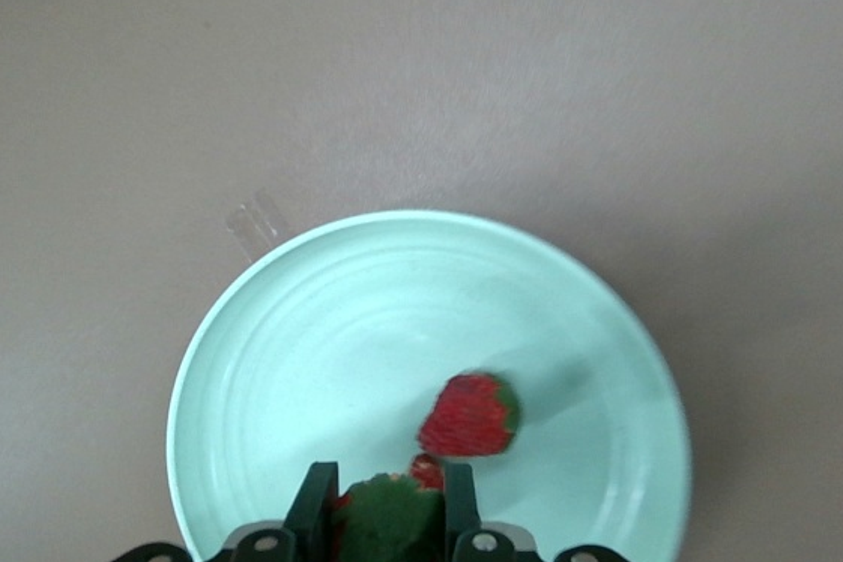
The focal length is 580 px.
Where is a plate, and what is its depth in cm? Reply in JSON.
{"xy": [322, 359], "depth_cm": 23.8}
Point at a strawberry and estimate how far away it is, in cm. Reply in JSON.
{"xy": [475, 416], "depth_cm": 20.8}
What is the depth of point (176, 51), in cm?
23.8
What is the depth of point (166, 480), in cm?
26.0
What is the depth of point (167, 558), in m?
0.11
